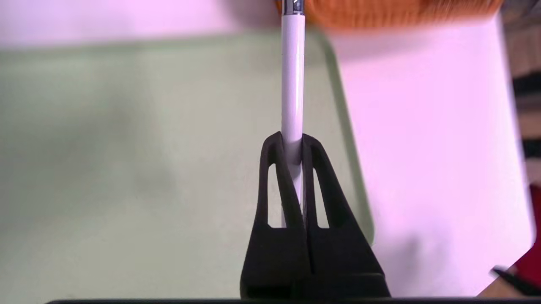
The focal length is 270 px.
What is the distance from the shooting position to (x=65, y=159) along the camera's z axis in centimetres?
20.5

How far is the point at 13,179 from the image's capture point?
0.628ft

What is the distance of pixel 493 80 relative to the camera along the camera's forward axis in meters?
0.476

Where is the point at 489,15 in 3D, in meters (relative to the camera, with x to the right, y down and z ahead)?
(0.246, -0.150, 0.300)

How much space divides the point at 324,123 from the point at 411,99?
0.157 m

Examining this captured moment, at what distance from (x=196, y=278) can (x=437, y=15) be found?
0.354 metres

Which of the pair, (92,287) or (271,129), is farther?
(271,129)

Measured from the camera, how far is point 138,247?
224 millimetres

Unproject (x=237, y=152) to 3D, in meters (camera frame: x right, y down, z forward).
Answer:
(-0.030, 0.002, 0.264)

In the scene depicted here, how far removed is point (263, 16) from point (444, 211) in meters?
0.377

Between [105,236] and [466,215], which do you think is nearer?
[105,236]

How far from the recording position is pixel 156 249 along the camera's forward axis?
23.0cm

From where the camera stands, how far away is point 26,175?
0.195m

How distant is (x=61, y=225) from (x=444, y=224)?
1.540ft

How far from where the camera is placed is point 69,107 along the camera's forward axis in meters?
0.207

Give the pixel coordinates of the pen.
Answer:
(293, 76)

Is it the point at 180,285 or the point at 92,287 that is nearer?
the point at 92,287

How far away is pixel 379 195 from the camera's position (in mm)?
347
